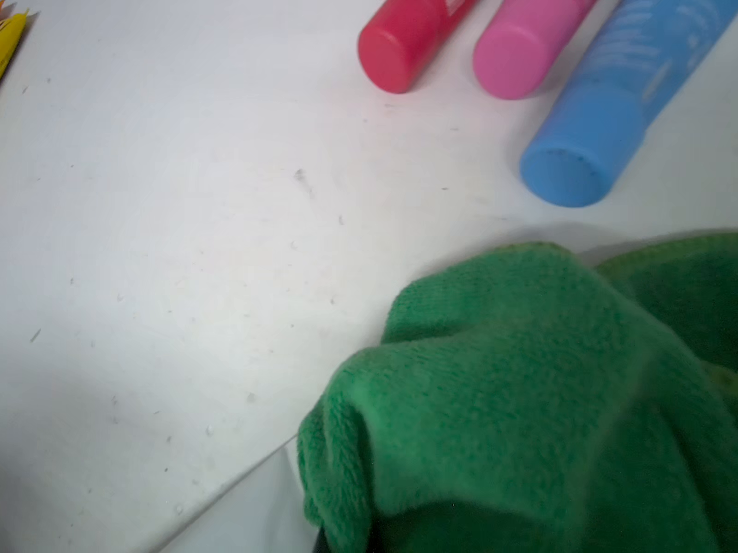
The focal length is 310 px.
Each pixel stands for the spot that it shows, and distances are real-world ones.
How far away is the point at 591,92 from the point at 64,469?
240mm

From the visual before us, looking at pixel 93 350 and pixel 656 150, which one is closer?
pixel 656 150

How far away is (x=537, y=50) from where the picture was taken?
11.2cm

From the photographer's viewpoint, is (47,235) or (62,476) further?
(47,235)

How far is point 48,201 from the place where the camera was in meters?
0.17

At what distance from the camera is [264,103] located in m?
0.15

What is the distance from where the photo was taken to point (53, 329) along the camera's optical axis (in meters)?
0.14

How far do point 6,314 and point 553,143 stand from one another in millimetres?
264

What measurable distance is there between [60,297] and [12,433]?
0.201ft

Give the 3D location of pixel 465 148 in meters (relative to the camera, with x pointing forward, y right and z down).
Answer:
(0.126, 0.038, -0.048)

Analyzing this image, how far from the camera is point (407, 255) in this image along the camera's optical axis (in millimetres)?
120

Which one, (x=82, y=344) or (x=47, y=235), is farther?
(x=47, y=235)

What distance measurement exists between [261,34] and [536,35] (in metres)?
0.14

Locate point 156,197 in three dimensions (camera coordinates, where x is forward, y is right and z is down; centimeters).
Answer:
(15.1, -10.9, -3.8)

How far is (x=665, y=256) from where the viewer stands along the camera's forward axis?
0.325 ft

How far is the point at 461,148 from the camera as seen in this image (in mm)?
127

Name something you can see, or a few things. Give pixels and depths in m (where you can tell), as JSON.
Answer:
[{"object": "green cloth", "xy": [551, 383]}, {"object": "tube", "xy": [582, 148], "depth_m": 0.097}]

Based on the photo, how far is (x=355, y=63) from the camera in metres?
0.15
